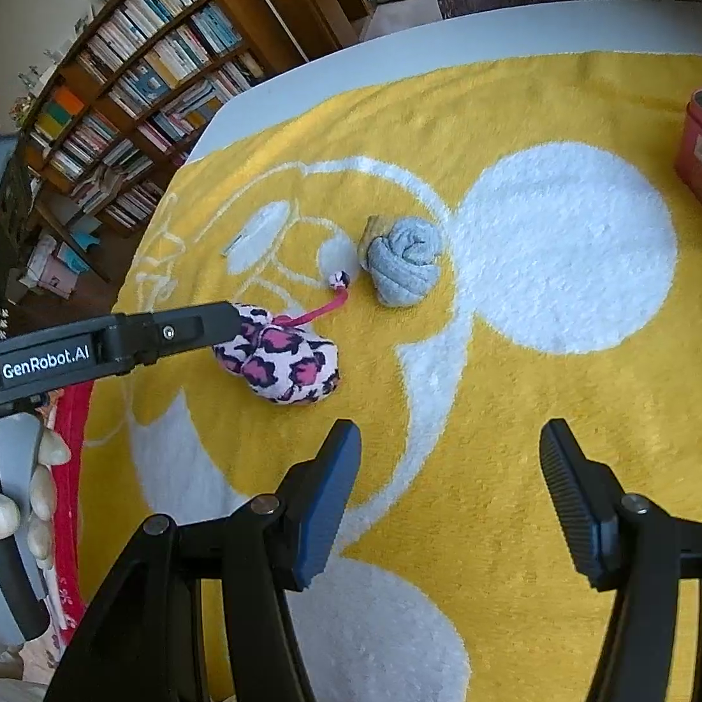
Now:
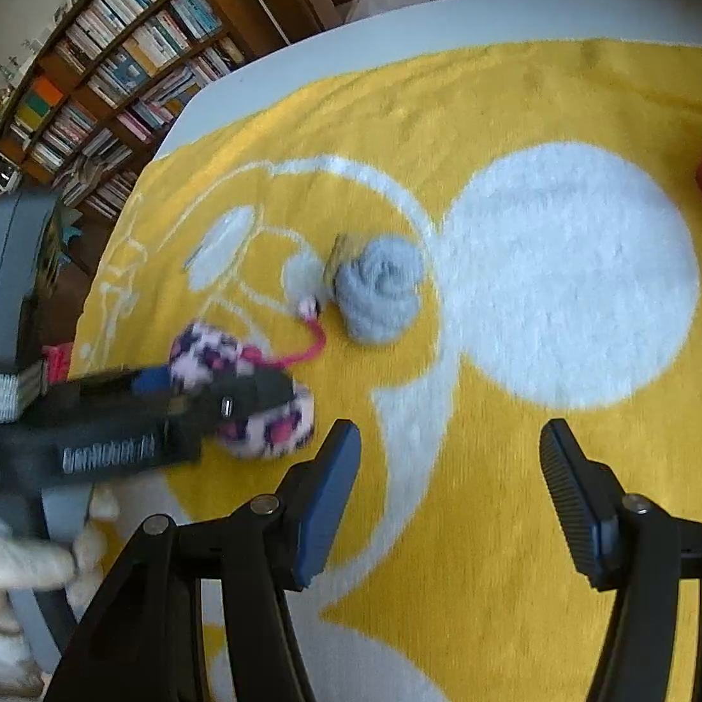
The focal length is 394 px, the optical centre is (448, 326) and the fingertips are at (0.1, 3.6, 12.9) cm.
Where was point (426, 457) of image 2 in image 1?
[444, 400]
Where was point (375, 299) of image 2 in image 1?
[402, 266]
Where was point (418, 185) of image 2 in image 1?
[436, 180]
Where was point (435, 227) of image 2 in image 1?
[451, 213]
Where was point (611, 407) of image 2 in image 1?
[601, 353]
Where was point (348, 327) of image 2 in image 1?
[378, 292]
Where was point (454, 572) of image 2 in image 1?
[467, 504]
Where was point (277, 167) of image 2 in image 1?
[309, 167]
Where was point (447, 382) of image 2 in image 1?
[461, 337]
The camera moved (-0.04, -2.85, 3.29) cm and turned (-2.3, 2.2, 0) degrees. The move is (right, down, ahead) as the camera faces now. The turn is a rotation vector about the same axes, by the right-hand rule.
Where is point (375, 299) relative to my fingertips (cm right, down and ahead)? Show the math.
Same point in image 1: (402, 266)
Lens distortion: small
With the camera's turn undone = (402, 266) rotated by (2.3, -2.2, 0) degrees = (386, 249)
Disparity in y = 249 - 299 = -50 px
Pixels from centre = 249 - 326 = -77 px
Depth = (focal length * move down - pixels from centre * move ahead) / disparity = (394 * (-2.85) - (-77) * 3.29) / (-50) = (-1122.9 - (-253.33)) / (-50) = -869.57 / (-50) = 17.4 cm
Right of the camera = (x - centre x) * depth / focal length = (375 - 448) * 17.4 / 394 = -3.2 cm
Down from the camera = (y - centre y) * depth / focal length = (299 - 326) * 17.4 / 394 = -1.2 cm
From the fingertips = (right, down, depth) - fingertips = (-3.2, -1.2, 17.4) - (0.1, 3.6, 12.9) = (-3.3, -4.8, 4.5) cm
Between the fingers? no
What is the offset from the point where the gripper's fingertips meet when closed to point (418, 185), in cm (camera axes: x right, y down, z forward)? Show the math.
Same point in image 1: (436, 180)
Lens distortion: too large to triangulate
Estimated depth: about 22.7 cm
Right of the camera: about -1.8 cm
Down from the camera: about -8.5 cm
From the fingertips = (right, down, depth) - fingertips = (-1.8, -8.5, 22.7) - (0.1, 3.6, 12.9) = (-1.9, -12.1, 9.8) cm
Between the fingers? no
